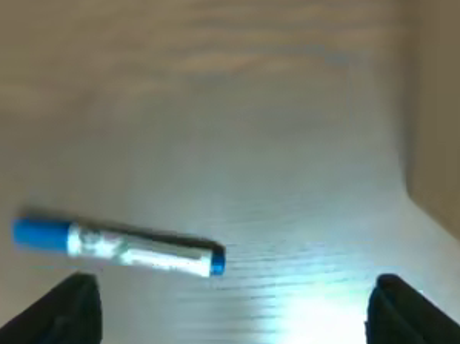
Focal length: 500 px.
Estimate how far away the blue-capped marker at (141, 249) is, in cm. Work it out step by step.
Physical size ~ 13.9 cm
Edge pixels: (15, 228), (224, 263)
Apparent size = sqrt((224 - 15)**2 + (263 - 228)**2) = 212 px
Distance from the camera = focal length * physical size / apparent size = 500 * 13.9 / 212 = 32.8 cm
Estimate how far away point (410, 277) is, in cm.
32.5
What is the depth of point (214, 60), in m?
0.318
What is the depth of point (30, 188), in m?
0.332
